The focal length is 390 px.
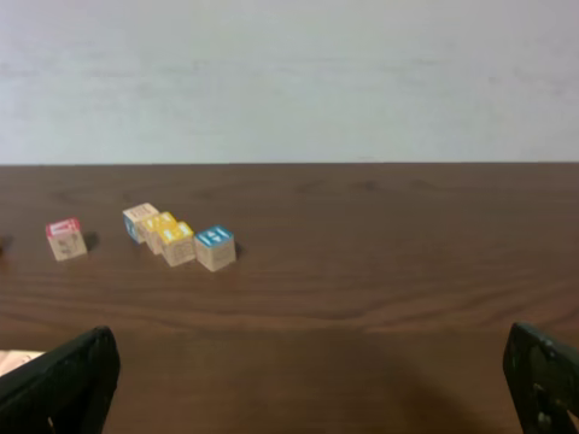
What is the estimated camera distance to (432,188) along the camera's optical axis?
20.94 inches

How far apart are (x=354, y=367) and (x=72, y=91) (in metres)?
0.539

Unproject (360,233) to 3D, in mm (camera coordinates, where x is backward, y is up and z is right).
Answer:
(-441, -18, 80)

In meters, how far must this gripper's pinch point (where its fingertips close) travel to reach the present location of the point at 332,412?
0.191

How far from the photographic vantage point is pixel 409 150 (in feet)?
1.962

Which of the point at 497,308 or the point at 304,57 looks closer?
the point at 497,308

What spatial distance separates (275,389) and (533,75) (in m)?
0.552

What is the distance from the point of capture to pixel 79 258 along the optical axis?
0.411 meters

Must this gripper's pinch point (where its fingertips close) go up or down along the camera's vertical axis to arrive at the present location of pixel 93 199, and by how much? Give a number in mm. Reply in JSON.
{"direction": "up", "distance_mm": 57}

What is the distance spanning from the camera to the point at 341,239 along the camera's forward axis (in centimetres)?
43.0

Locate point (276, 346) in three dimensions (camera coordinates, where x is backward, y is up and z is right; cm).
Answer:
(-30.8, -10.2, -1.0)

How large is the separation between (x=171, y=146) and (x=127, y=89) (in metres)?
0.099

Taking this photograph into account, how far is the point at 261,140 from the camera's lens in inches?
23.44

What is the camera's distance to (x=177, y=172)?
1.935 ft

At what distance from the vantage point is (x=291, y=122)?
0.580 meters

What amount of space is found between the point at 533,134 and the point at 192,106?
0.516 metres

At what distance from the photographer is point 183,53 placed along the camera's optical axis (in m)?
0.536

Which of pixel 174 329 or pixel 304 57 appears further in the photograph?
pixel 304 57

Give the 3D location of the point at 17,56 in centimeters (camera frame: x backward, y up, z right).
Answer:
(-54.5, 22.1, -37.3)

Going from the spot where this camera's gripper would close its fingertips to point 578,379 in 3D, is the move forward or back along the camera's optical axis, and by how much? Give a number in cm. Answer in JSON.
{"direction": "back", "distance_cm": 2.6}

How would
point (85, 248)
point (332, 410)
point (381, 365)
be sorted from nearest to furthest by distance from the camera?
1. point (332, 410)
2. point (381, 365)
3. point (85, 248)

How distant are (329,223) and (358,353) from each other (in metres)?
0.189

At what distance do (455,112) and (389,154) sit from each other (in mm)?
113

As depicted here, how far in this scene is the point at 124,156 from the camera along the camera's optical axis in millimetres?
615

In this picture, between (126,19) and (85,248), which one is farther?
(126,19)

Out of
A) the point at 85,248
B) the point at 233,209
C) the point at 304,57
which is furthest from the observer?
the point at 304,57

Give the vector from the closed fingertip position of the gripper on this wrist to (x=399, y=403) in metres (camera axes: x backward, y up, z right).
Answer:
(-0.168, -0.092, 0.072)
